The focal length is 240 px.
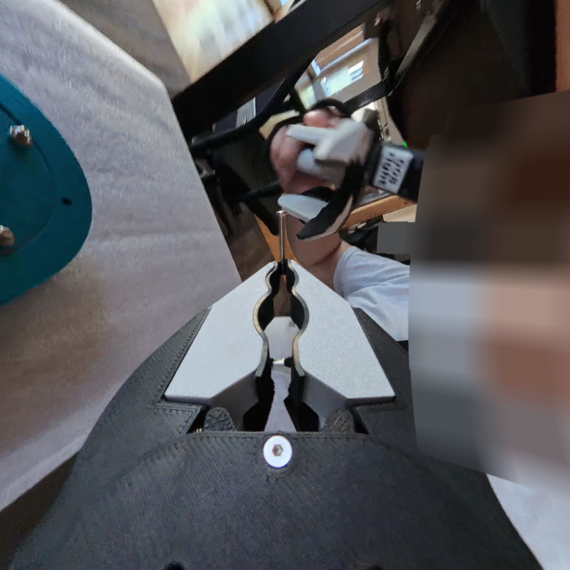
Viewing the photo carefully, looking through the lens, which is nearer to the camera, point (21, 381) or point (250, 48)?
point (21, 381)

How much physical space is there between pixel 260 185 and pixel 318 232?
0.964 meters

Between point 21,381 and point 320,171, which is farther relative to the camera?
point 320,171

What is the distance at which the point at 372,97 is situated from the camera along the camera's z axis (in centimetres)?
123.0

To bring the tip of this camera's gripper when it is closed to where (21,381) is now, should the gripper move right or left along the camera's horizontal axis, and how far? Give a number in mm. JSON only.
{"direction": "left", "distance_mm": 119}

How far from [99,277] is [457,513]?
0.611 feet

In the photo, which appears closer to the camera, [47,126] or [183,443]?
[183,443]

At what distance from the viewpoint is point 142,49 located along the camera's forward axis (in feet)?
4.214

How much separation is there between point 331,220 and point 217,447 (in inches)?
6.85

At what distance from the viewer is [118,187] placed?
17.6 centimetres

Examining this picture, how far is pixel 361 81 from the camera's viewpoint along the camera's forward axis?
16.047 feet

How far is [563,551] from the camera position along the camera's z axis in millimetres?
147

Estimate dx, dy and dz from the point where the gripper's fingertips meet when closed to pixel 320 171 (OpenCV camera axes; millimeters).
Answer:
(34, -95, 76)

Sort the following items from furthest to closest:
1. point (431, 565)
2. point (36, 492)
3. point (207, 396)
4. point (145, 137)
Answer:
point (145, 137), point (36, 492), point (207, 396), point (431, 565)

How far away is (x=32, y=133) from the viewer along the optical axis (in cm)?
11.4

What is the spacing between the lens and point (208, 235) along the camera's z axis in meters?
0.256

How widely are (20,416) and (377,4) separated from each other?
650 millimetres

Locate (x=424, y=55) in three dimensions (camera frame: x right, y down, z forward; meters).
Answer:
(0.424, -0.698, 0.727)

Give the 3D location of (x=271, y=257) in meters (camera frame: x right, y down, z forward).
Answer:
(-0.119, -0.234, 2.062)

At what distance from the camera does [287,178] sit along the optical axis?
0.818 feet

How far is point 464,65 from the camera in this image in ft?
1.734

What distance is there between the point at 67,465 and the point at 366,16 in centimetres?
66.8

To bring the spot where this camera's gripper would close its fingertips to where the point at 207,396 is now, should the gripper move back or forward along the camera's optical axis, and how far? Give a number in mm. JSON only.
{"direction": "back", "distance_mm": 88}

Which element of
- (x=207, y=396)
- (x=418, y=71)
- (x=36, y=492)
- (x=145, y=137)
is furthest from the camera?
(x=418, y=71)

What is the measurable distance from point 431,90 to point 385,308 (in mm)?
861

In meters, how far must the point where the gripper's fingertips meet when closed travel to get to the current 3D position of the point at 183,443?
0.114

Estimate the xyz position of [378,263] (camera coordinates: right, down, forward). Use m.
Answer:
(0.152, -0.034, 0.388)
